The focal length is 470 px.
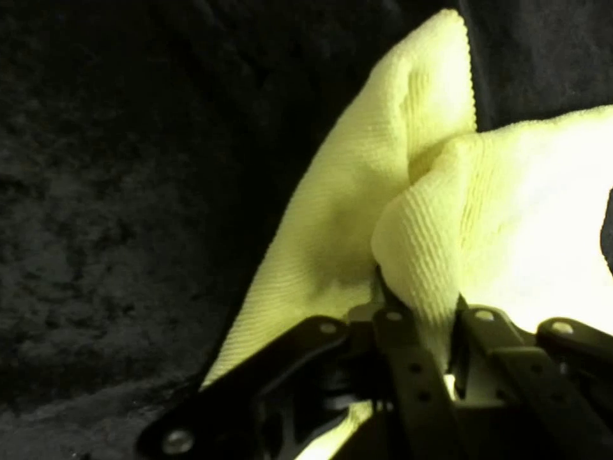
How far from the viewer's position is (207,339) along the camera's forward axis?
0.179 metres

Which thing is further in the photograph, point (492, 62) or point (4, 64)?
point (492, 62)

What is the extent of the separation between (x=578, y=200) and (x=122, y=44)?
17.4 cm

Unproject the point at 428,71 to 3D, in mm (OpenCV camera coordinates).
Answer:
(40, -51, 150)

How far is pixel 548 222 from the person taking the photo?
18.3cm

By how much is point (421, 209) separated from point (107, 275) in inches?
4.07

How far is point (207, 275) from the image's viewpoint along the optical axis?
0.549 feet

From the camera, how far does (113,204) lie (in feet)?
0.486

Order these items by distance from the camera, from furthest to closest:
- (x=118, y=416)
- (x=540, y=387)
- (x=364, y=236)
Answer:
(x=118, y=416)
(x=364, y=236)
(x=540, y=387)

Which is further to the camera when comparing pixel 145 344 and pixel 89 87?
pixel 145 344

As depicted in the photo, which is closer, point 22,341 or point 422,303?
point 422,303

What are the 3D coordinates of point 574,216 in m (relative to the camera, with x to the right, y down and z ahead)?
(0.111, -0.006, 0.188)

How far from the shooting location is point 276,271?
0.516 ft

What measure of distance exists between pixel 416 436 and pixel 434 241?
72mm

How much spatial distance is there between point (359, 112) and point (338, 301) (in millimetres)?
63

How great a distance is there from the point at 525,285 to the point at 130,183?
0.503ft

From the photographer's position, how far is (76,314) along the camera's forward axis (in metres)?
0.160

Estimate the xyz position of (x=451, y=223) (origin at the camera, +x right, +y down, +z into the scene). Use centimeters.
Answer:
(4.4, -0.2, 14.0)

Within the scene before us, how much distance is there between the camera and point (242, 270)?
17.0 cm

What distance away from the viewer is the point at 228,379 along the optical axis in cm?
10.0

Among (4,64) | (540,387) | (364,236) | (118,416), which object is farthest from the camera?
(118,416)

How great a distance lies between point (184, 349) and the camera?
178 mm

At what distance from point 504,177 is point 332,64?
0.073 metres
